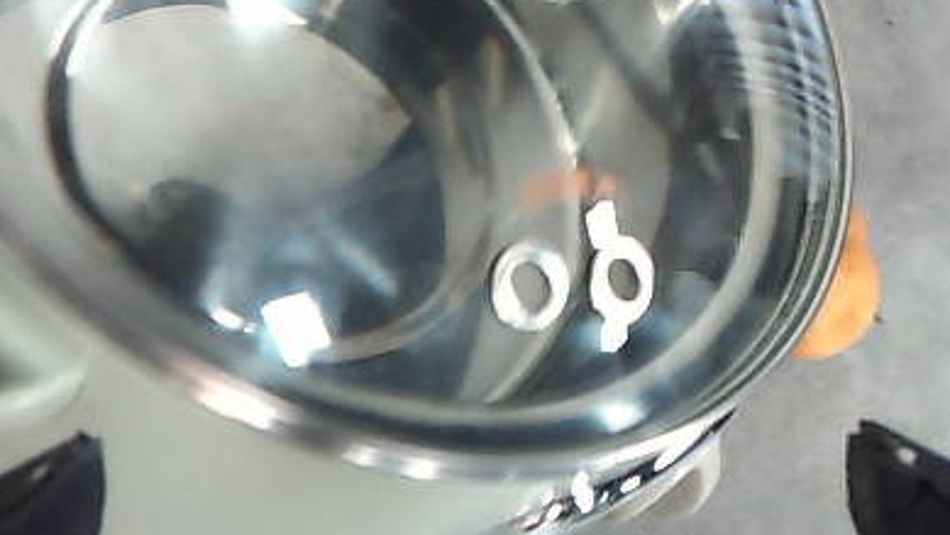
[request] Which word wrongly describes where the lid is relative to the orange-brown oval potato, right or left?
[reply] right
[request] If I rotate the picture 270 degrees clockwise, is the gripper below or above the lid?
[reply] above
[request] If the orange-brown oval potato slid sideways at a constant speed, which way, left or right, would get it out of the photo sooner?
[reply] right
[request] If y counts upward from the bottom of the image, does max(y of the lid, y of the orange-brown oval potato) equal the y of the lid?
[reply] yes
